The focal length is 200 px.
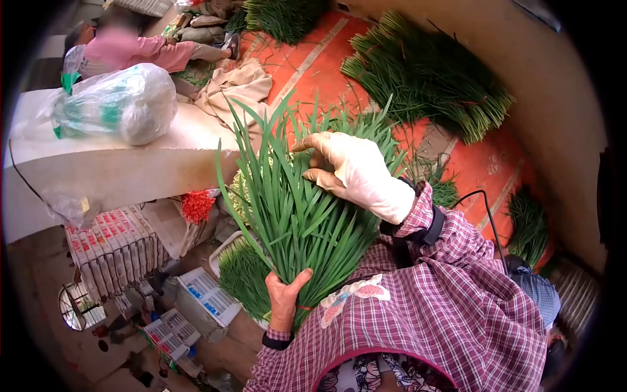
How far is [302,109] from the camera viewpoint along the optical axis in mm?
1201

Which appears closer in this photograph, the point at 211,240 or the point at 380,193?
the point at 380,193

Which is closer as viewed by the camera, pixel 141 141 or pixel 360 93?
pixel 141 141

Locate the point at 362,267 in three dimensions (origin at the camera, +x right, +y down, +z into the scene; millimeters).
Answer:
(112, 144, 387)

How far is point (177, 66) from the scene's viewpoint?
3.371 feet

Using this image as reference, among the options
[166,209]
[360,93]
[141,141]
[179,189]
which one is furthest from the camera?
[166,209]

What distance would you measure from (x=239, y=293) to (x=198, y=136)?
0.965 m

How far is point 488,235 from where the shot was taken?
1.020 metres

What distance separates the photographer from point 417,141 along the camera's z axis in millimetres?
1044

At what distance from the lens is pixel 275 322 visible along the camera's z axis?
324 millimetres

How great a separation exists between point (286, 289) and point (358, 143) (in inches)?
10.68

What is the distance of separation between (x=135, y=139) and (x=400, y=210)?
0.708m

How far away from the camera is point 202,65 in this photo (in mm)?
1375

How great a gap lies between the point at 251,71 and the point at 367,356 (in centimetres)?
154.0

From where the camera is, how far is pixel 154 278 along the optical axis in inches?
56.98

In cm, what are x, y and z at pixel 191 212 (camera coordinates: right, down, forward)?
(-58.2, 7.3, 88.1)

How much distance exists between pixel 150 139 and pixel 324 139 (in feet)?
1.988

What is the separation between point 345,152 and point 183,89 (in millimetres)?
1907

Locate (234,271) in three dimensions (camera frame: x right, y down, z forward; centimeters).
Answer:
(-44.6, 44.8, 110.8)

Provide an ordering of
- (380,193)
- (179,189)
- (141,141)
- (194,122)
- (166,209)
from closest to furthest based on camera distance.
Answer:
1. (380,193)
2. (141,141)
3. (179,189)
4. (194,122)
5. (166,209)

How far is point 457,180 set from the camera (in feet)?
3.290

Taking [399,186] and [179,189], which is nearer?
[399,186]

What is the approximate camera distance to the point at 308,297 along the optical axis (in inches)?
14.37
